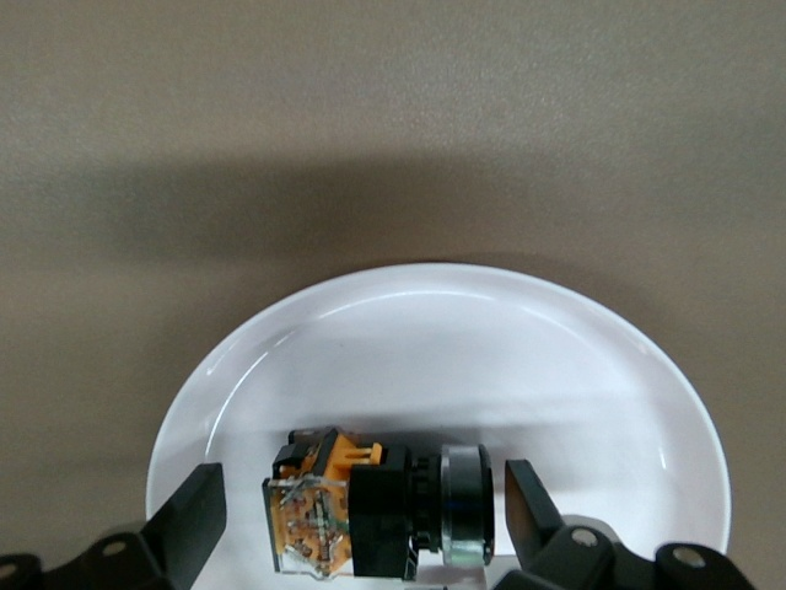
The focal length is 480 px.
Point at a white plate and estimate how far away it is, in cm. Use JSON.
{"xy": [440, 353], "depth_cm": 15.1}
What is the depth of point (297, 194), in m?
0.144
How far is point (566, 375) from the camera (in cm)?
15.1
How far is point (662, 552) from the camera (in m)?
0.097
